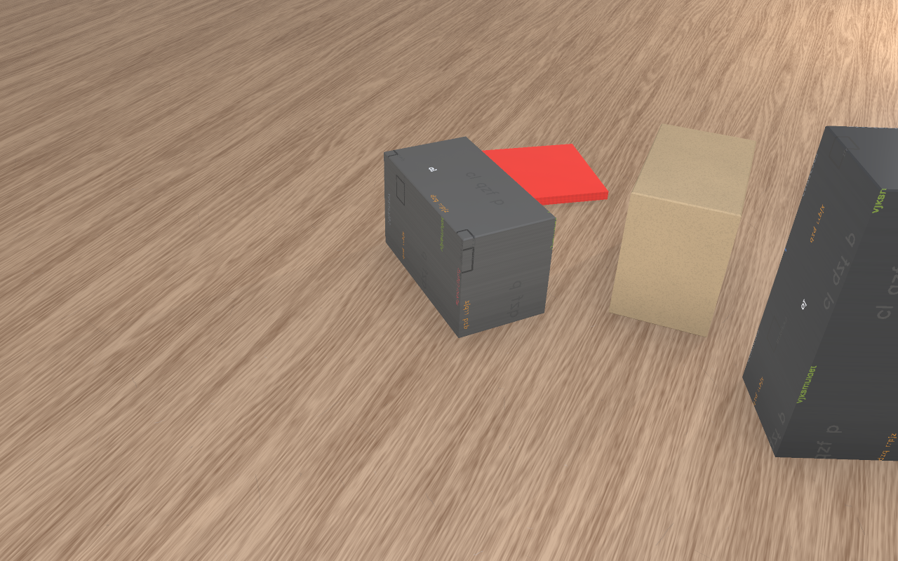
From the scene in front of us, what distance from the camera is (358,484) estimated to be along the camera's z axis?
1.386 ft

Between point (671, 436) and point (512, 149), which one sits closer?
point (671, 436)

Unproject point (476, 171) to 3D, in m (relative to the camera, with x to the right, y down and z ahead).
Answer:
(0.018, -0.074, 0.544)

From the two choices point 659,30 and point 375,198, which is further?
point 659,30

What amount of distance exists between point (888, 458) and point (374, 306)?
32.1 cm

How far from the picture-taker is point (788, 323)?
1.425ft

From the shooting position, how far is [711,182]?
0.51m

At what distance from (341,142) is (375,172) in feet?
0.22

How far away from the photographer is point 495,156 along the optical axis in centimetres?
71.4

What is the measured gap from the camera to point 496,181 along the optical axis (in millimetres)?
534

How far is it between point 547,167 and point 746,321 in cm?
23.0

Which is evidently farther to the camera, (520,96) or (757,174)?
(520,96)

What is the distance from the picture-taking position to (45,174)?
677 millimetres

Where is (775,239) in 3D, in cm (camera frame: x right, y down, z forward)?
(25.6, -3.2, 63.0)

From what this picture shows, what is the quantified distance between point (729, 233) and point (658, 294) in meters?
0.06

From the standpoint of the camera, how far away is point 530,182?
2.219 ft

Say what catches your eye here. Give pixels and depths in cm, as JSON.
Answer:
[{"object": "box", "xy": [682, 228], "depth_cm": 49.2}]

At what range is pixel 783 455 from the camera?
0.44 meters
